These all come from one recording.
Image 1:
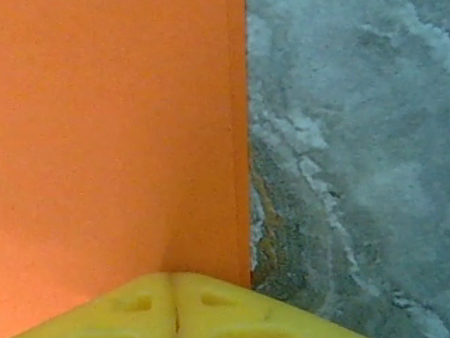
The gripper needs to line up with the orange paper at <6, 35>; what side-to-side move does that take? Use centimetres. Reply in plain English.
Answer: Centering the tool tip on the orange paper at <6, 35> calls for a sideways translation of 2.8 cm left.
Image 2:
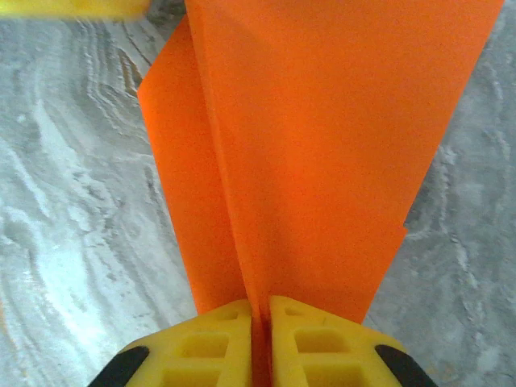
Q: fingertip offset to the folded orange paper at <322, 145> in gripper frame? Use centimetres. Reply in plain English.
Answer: In the end effector's own frame, reaching the folded orange paper at <322, 145> takes a move of 2.0 cm right, 4.2 cm up and 3.0 cm forward.
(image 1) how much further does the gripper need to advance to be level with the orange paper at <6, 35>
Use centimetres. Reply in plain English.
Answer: Projected onto the approach axis, the distance from the fingertips to the orange paper at <6, 35> comes to 1.4 cm.
